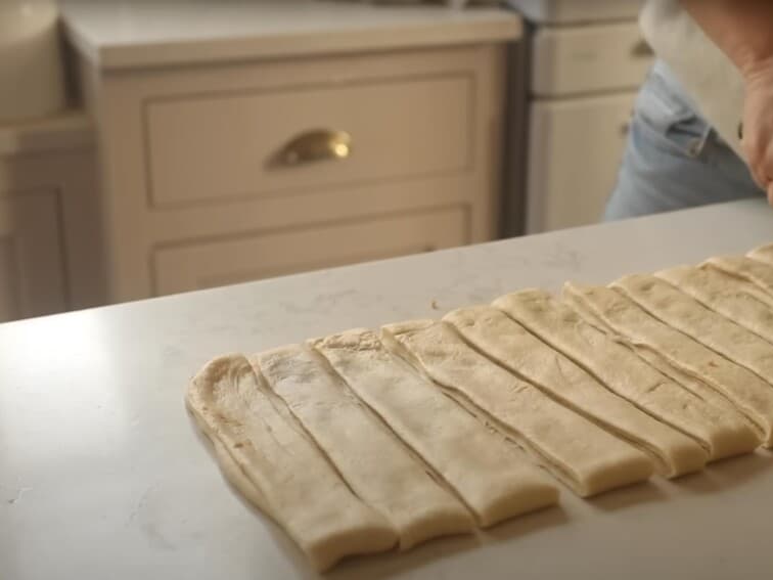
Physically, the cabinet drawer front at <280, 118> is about 0.41 metres in length.
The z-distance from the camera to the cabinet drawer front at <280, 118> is 2.24 metres.
